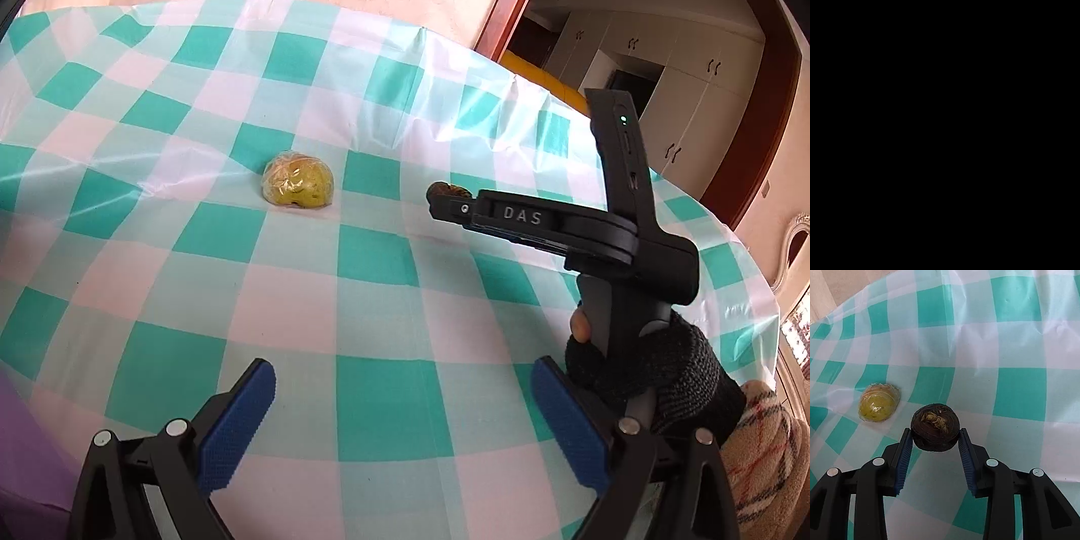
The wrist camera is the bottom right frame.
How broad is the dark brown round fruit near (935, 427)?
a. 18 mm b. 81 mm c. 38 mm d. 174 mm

c

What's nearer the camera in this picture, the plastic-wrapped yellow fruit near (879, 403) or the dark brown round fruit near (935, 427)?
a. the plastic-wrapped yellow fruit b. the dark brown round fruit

b

